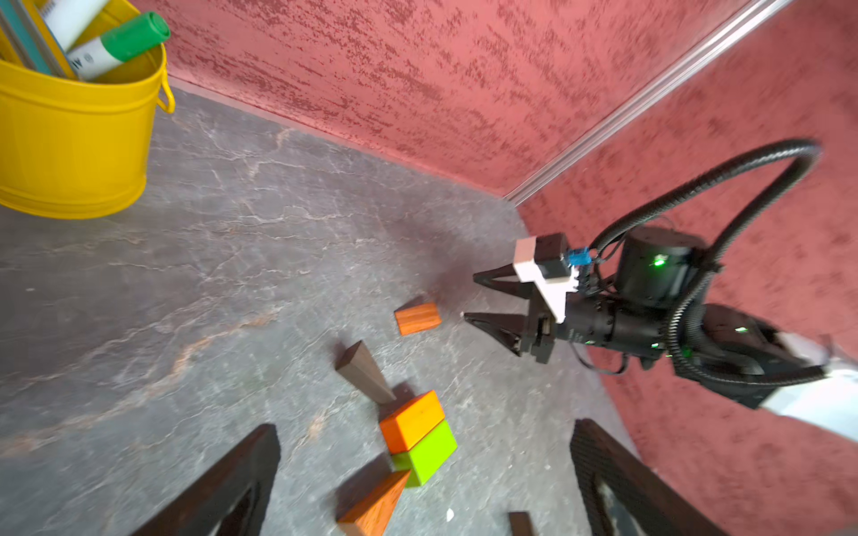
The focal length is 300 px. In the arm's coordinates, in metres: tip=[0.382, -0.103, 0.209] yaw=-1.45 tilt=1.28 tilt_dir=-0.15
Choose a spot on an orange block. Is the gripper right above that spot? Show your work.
Orange block: pixel (406, 427)
Going straight down, the gripper lands at: (242, 494)
Gap right in the picture ≈ 0.119 m
Gap up in the picture ≈ 0.054 m
Picture right, in the arm's axes = (cos(yaw), sin(yaw)) = (cos(-1.45), sin(-1.45)) = (0.121, -0.993)
Picture up, in the arm's axes = (-sin(yaw), cos(yaw)) = (0.993, 0.121)
Move = gap right × picture right + gap up × picture up = 0.119 × (0.121, -0.993) + 0.054 × (0.993, 0.121) = (0.068, -0.112) m
Target = tip + move = (0.382, -0.103) + (0.068, -0.112) = (0.450, -0.215) m
Length of the move = √(0.068² + (-0.112)²) = 0.131 m
Lined up (within 0.02 m)? 0.131 ≥ 0.02, so no
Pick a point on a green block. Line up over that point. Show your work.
Green block: pixel (430, 453)
Going straight down, the gripper lands at: (242, 494)
Gap right in the picture ≈ 0.150 m
Gap up in the picture ≈ 0.037 m
Picture right, in the arm's axes = (cos(yaw), sin(yaw)) = (cos(-1.45), sin(-1.45)) = (0.121, -0.993)
Picture up, in the arm's axes = (-sin(yaw), cos(yaw)) = (0.993, 0.121)
Move = gap right × picture right + gap up × picture up = 0.150 × (0.121, -0.993) + 0.037 × (0.993, 0.121) = (0.055, -0.144) m
Target = tip + move = (0.382, -0.103) + (0.055, -0.144) = (0.437, -0.247) m
Length of the move = √(0.055² + (-0.144)²) = 0.154 m
Lined up to begin with (within 0.02 m)? 0.154 ≥ 0.02, so no
